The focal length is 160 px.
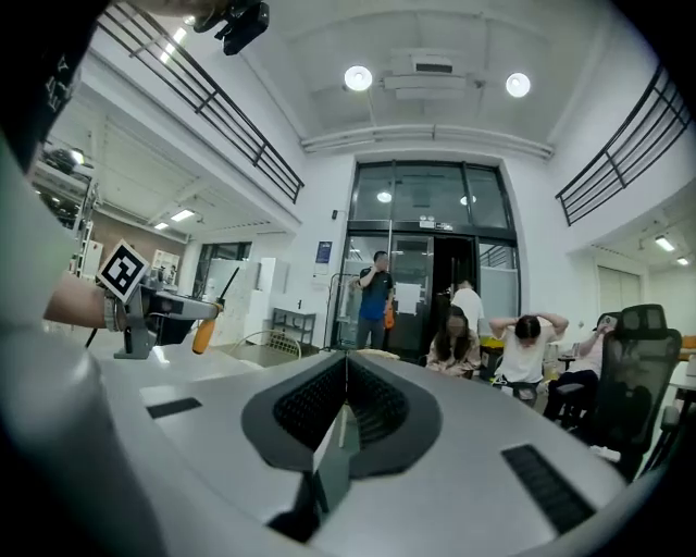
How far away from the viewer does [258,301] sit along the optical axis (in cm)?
273.3

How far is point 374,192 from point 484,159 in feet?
8.714

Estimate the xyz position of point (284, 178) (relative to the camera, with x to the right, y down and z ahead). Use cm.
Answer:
(-137.8, -198.1, 306.4)

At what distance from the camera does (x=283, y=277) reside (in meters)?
3.141

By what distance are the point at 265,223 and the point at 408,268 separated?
130.75 inches

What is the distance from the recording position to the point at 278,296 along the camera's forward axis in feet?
9.857

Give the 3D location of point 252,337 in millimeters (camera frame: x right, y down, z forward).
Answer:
(-1835, 1224, 2740)

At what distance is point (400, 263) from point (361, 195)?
181.5 centimetres

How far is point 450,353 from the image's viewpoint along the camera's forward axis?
1.115 m

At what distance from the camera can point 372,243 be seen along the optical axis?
3171 millimetres

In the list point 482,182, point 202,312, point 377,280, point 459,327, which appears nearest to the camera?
point 202,312

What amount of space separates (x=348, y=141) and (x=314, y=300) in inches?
138.91

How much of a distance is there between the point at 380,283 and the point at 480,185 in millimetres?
3182

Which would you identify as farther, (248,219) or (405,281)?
(248,219)

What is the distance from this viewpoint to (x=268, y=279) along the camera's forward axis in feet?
9.639

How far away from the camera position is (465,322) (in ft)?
3.508

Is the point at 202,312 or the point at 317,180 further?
the point at 317,180

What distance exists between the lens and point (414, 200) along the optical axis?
313.4 cm

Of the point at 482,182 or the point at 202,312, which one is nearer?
the point at 202,312

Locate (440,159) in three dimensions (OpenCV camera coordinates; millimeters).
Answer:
(2059, -2575, 3018)

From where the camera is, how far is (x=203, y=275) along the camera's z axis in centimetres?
443.6

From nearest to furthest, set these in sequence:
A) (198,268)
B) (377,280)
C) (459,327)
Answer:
1. (459,327)
2. (377,280)
3. (198,268)

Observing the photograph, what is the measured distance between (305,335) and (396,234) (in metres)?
2.550
